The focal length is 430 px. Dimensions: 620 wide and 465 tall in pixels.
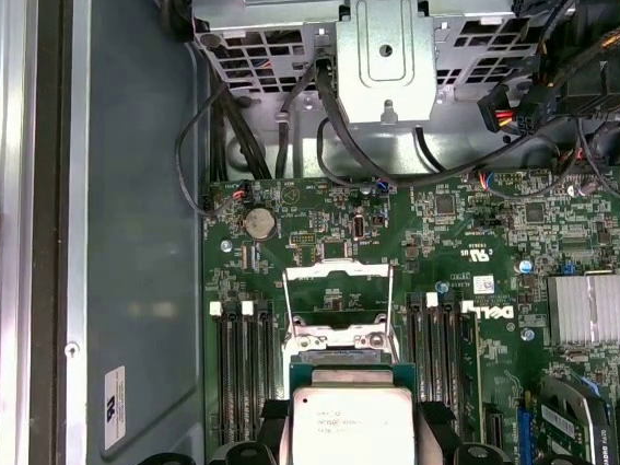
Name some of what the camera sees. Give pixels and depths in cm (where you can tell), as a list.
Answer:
- cpu cover [311,271]
- finned heatsink [589,307]: 26.3 cm

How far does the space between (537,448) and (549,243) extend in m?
0.12

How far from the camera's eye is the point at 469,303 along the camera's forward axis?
0.845 ft

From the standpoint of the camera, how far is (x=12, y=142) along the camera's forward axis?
1.098 ft

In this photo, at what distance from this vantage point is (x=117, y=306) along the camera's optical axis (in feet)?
0.61

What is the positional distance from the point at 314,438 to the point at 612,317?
21.8 centimetres

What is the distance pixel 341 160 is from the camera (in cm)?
30.5

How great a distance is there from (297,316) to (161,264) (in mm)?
97

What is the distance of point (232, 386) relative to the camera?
0.28 meters

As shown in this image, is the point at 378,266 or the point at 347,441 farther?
the point at 378,266

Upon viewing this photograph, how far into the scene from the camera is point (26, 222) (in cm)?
32.9

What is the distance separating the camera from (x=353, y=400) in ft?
0.48

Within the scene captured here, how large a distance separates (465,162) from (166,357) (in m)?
0.23

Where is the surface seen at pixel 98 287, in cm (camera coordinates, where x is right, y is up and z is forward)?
(-8.3, -2.2, 17.1)

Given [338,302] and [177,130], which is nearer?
[177,130]

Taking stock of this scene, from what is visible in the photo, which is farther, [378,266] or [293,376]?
[378,266]

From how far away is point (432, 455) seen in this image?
4.83 inches

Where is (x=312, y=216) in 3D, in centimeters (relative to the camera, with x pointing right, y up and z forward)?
(0.2, 1.1, 29.0)
